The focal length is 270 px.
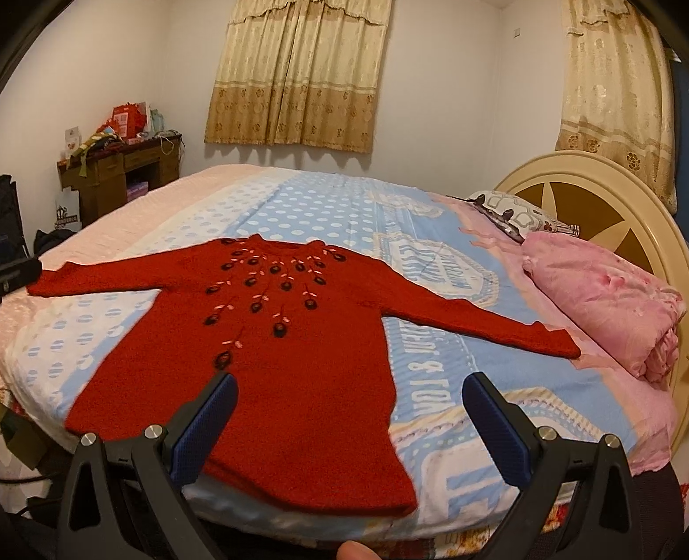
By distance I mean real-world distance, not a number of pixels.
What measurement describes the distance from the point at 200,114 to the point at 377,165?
1.799 metres

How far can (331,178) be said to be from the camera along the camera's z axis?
1.377 meters

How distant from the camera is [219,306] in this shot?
0.355 meters

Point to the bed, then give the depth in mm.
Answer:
(328, 212), 821 mm

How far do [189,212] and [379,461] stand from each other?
781mm

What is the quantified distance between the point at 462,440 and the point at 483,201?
1361 millimetres

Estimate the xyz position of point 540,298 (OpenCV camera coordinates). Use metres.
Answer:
(0.507, 0.038, 0.567)

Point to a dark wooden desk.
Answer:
(117, 177)

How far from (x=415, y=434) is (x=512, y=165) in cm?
193.5

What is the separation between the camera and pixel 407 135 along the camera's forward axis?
2033 millimetres

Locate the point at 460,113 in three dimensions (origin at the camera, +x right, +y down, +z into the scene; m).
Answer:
(0.982, -1.450, 1.855)

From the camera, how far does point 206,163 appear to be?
2249mm

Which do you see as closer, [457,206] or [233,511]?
[233,511]

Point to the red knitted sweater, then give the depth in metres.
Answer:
(302,367), 0.277 metres

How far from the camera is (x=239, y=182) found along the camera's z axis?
3.399 feet

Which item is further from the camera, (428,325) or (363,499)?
(428,325)

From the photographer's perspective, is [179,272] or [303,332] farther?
[179,272]

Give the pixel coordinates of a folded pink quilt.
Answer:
(611, 296)

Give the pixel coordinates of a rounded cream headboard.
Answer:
(611, 199)

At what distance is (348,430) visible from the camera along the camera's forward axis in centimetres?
20.4

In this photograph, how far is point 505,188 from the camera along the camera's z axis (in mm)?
1529

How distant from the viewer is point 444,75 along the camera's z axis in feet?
5.573
